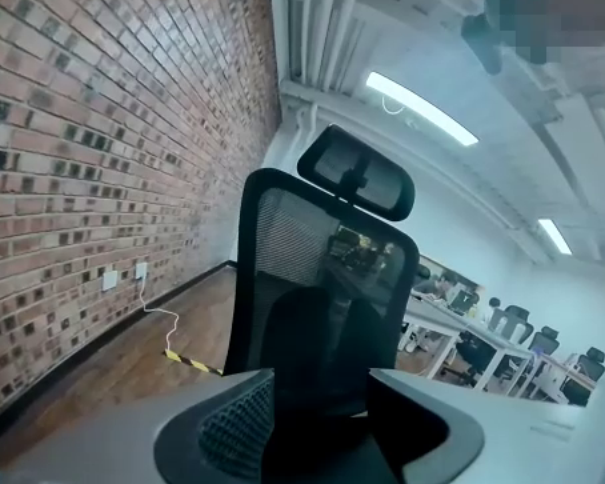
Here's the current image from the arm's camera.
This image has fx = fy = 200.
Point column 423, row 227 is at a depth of 2957 mm.
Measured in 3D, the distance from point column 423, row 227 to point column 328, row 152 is 3127 mm.
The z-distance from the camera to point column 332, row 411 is 382 mm.
